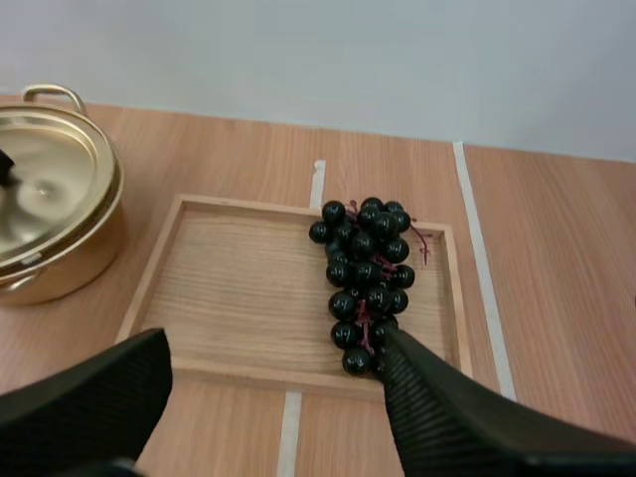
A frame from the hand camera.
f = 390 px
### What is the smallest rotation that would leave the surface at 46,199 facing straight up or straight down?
Approximately 9 degrees.

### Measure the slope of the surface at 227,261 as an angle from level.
Approximately 1 degree.

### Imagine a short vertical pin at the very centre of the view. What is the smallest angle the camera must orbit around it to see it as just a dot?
Approximately 36 degrees.

